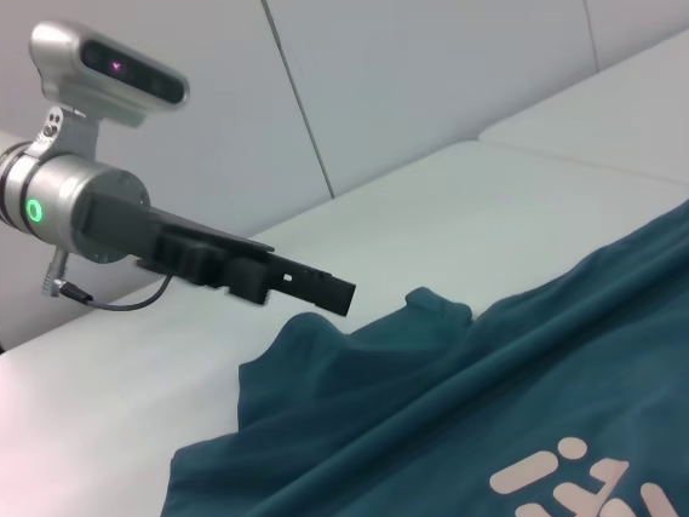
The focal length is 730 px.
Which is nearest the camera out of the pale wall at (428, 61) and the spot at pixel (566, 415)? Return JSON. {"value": "spot at pixel (566, 415)"}
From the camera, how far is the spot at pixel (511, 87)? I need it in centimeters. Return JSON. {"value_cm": 90.3}
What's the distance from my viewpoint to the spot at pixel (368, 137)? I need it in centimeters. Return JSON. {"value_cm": 85.9}
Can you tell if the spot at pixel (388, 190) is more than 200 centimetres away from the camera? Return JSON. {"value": false}
